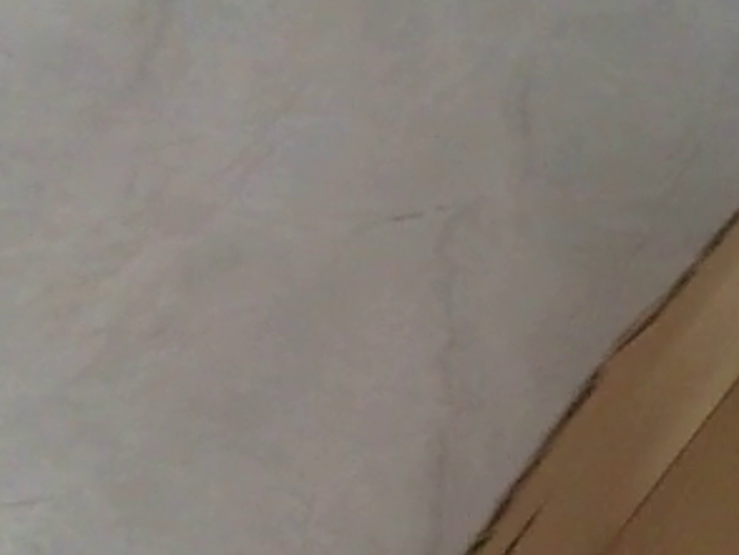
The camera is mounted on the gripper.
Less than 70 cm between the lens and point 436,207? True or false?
True
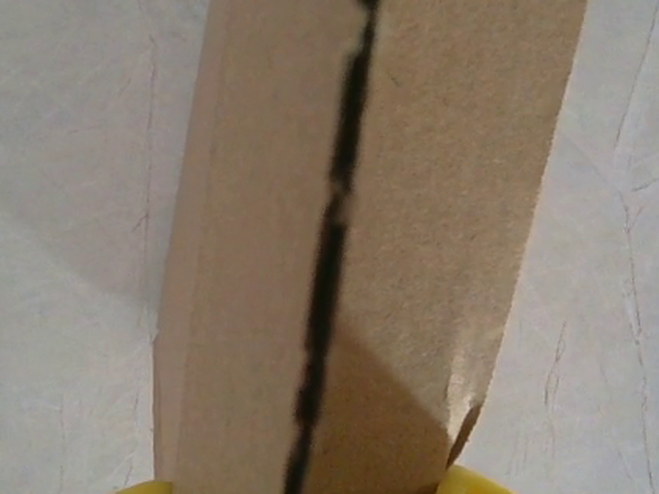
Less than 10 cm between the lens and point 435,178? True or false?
True
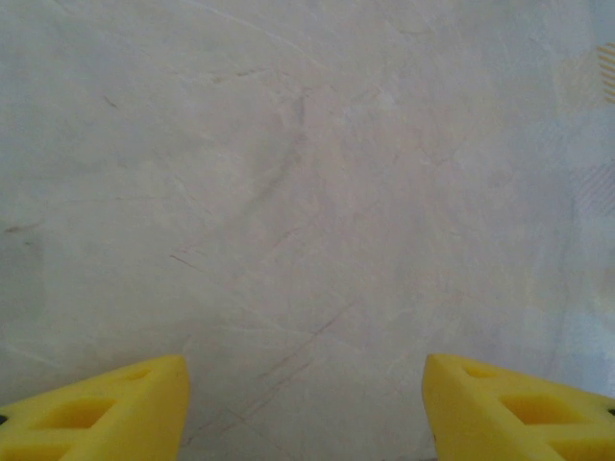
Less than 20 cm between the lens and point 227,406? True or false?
True
